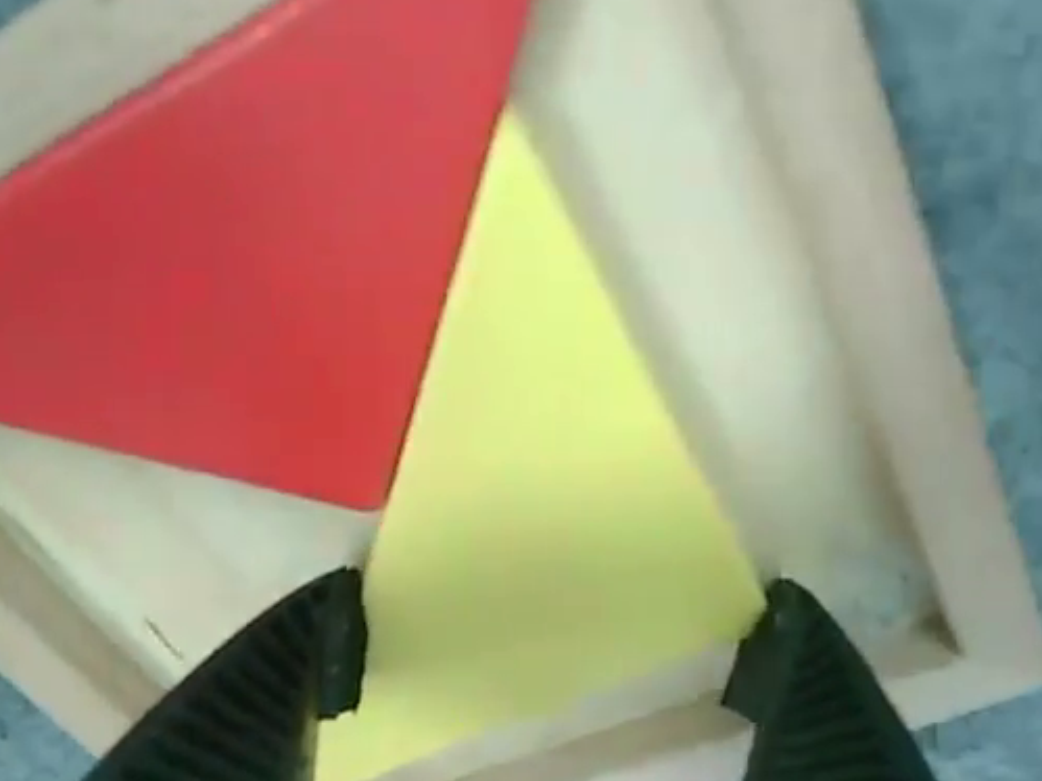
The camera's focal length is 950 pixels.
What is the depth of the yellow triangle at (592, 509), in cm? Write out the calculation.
Real size ≈ 4.9 cm
Edge pixels: (404, 454), (745, 555)
Apparent size = √((745 − 404)² + (555 − 454)²) = 356 px
Depth = focal length × real size / apparent size = 950 × 4.9 / 356 = 13.1 cm
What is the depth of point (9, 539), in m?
0.14
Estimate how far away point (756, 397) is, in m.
0.12
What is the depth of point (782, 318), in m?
0.12
